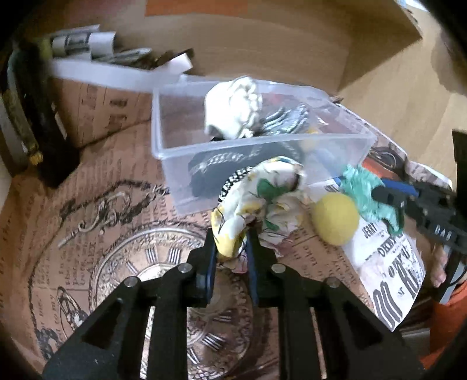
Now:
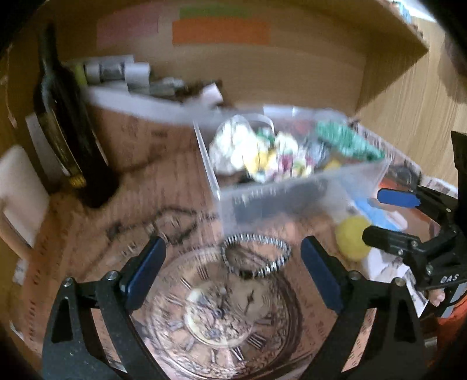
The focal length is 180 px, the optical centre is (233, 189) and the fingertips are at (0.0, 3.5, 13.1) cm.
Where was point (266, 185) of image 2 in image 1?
[225, 145]
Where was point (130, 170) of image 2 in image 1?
[90, 145]
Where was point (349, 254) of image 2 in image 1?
[329, 238]
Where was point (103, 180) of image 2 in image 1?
[64, 157]
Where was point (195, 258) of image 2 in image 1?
[144, 238]
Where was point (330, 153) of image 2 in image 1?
[308, 122]
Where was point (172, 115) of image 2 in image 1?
[132, 81]
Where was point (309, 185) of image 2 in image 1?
[280, 151]
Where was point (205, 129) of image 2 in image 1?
[167, 96]
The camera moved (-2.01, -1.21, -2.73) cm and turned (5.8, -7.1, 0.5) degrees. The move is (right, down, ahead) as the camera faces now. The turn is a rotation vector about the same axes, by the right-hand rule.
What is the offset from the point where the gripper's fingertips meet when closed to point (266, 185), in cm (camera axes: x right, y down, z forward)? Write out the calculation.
Same point in image 1: (225, 145)
Lens distortion: small
With the camera's turn undone = (225, 145) rotated by (-5.8, 7.1, -0.5) degrees = (247, 164)
Shift in y = 164 - 185 = -21 px
Pixels from centre = 164 - 189 = -25 px
Depth = (focal length * move down - pixels from centre * move ahead) / shift = (180 * (-1.21) - (-25) * (-2.73)) / (-21) = (-217.8 - 68.25) / (-21) = -286.05 / (-21) = 13.6 cm
Right of the camera = (x - centre x) * depth / focal length = (266 - 233) * 13.6 / 180 = 2.5 cm
Down from the camera = (y - centre y) * depth / focal length = (185 - 189) * 13.6 / 180 = -0.3 cm
From the fingertips = (right, down, depth) - fingertips = (2.5, -0.3, 13.6) - (0.0, 3.5, 13.1) = (2.5, -3.8, 0.5) cm
Would the fingertips close on that exact spot? no
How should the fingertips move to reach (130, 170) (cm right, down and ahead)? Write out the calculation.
Same point in image 1: (90, 145)
Lens distortion: too large to triangulate
Depth by eye ≈ 25.9 cm
Right of the camera ≈ -16.7 cm
Down from the camera ≈ -3.0 cm
From the fingertips = (right, down, depth) - fingertips = (-16.7, -3.0, 25.9) - (0.0, 3.5, 13.1) = (-16.7, -6.5, 12.8) cm
Would the fingertips close on that exact spot? no
